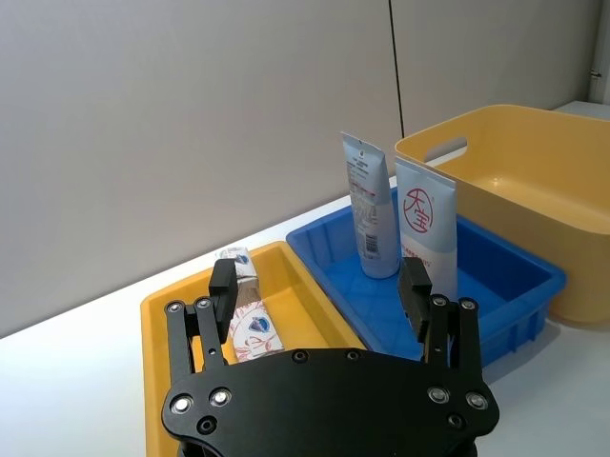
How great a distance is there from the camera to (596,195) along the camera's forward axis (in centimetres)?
42.8

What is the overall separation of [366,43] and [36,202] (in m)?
0.503

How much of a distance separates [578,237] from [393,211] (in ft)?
0.558

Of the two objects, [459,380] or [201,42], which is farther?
[201,42]

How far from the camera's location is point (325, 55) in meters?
0.547

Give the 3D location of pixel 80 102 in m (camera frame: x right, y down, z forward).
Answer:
(-0.258, -0.146, 0.428)

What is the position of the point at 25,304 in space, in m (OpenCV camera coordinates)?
(-0.371, 0.100, 0.493)

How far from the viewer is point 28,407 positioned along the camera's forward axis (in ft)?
1.348

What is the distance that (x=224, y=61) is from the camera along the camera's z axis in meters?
0.484

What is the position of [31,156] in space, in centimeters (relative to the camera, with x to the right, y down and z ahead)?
(-31.5, -8.4, 42.8)

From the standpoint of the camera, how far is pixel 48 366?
0.457 meters

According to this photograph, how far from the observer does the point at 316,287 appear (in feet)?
1.243

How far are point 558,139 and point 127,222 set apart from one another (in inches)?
21.92

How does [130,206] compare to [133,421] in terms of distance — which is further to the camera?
[130,206]

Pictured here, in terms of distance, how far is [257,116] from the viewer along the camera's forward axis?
0.538 m

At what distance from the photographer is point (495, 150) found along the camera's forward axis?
1.666 ft

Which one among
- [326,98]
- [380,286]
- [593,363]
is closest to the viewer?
[593,363]

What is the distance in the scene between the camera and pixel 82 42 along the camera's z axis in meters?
0.406

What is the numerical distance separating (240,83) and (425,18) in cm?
30.2

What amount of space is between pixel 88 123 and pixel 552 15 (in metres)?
0.776

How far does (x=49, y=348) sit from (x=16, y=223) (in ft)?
0.542

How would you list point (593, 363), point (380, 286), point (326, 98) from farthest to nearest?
point (326, 98)
point (380, 286)
point (593, 363)

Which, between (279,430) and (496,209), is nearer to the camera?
(279,430)
